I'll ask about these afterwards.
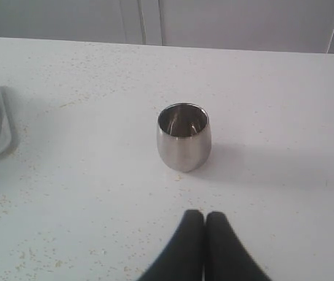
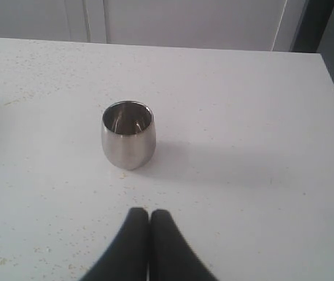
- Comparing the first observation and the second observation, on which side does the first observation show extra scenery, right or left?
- Left
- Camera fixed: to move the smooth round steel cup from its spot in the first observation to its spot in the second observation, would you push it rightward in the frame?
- No
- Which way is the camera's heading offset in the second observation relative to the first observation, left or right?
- Right
